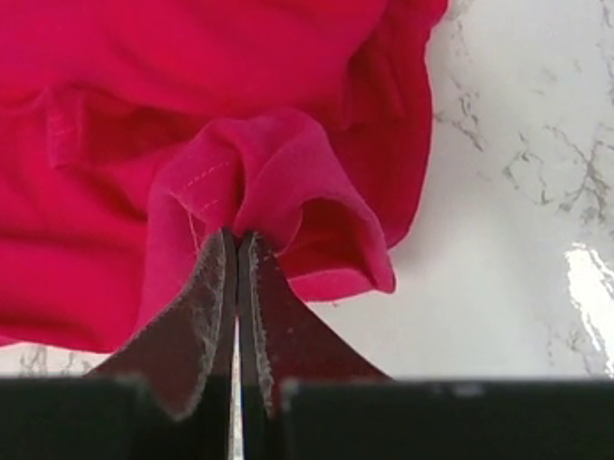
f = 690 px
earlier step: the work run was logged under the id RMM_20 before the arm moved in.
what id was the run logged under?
RMM_20

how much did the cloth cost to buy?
the photo doesn't show a price, so i can't tell what it cost.

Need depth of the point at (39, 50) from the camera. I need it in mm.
293 millimeters

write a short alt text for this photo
a gripper holds a bunched-up piece of bright fabric over a white marbled surface.

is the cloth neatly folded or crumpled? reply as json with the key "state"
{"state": "crumpled"}

